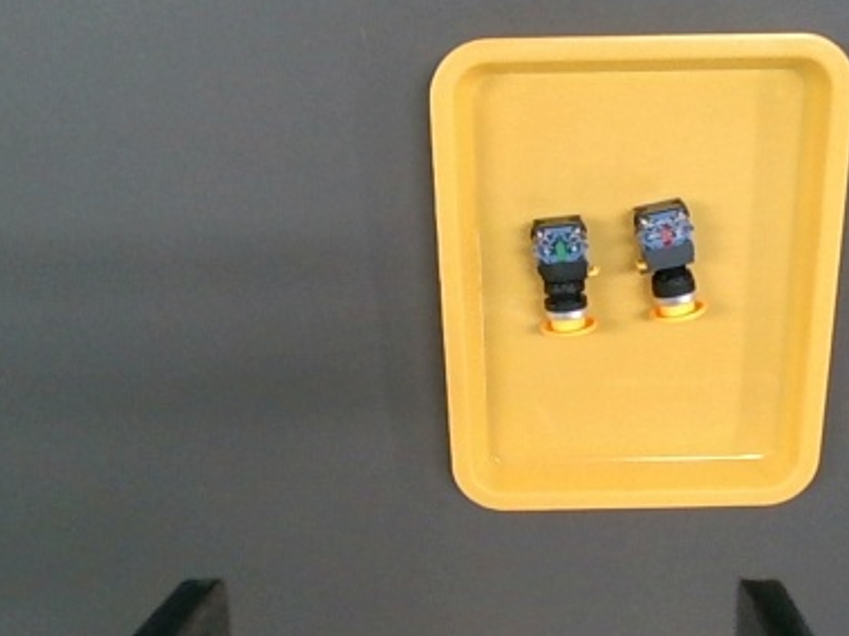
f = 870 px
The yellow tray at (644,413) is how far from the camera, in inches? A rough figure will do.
25in, roughly.
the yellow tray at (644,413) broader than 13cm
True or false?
true
